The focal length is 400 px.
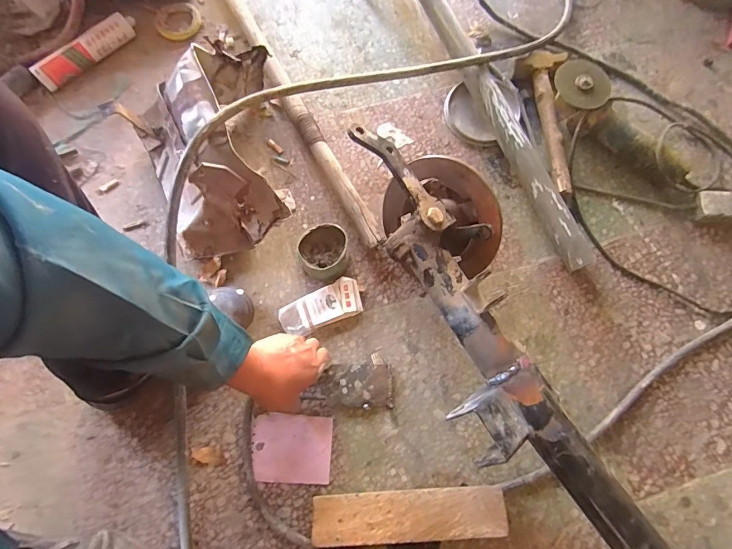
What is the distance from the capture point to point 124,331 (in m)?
0.304

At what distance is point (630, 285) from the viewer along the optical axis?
70.9 cm

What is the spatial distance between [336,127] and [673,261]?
2.240 feet

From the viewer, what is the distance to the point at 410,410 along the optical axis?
637 mm

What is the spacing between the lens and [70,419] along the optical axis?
62.4 centimetres

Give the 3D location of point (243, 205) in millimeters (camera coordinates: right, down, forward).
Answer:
(-201, -113, 648)

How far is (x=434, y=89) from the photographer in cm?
82.5

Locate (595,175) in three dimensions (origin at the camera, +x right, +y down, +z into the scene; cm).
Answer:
(45.0, -19.4, 77.3)

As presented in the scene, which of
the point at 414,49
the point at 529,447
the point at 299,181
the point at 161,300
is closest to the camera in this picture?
the point at 161,300

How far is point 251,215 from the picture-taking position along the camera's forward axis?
2.162 ft

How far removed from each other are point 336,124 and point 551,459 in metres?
0.674

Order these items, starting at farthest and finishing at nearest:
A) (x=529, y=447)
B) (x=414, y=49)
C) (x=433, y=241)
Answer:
(x=414, y=49) → (x=529, y=447) → (x=433, y=241)

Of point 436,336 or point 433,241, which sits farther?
point 436,336

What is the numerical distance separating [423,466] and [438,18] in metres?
0.842

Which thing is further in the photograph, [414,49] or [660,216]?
[414,49]

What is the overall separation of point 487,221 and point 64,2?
910 millimetres

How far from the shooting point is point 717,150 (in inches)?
31.26

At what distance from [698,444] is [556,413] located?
0.354 meters

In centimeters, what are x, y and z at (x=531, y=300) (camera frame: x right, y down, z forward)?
(29.3, 4.7, 69.7)

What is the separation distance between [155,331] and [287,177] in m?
0.486

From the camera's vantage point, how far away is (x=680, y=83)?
838mm

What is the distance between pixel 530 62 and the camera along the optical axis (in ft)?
2.623

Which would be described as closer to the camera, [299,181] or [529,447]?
[529,447]
